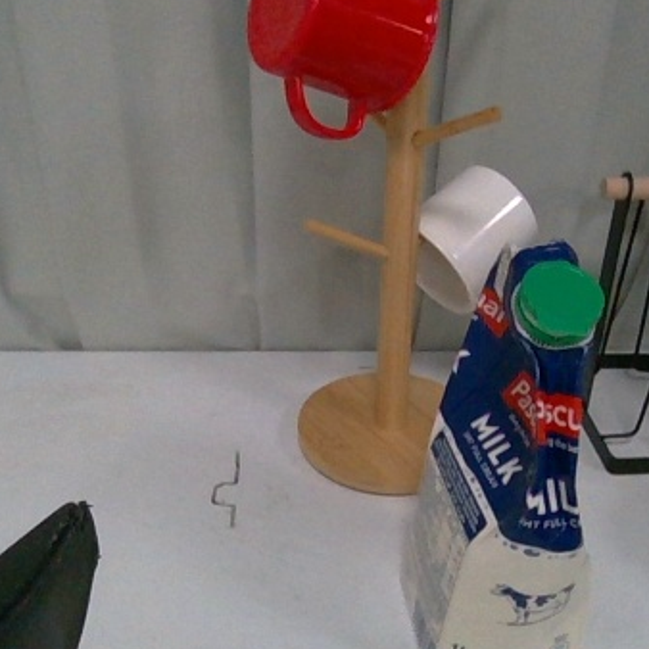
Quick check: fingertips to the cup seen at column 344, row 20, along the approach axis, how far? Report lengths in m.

Approx. 0.296 m.

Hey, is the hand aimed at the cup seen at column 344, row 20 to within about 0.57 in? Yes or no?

No.

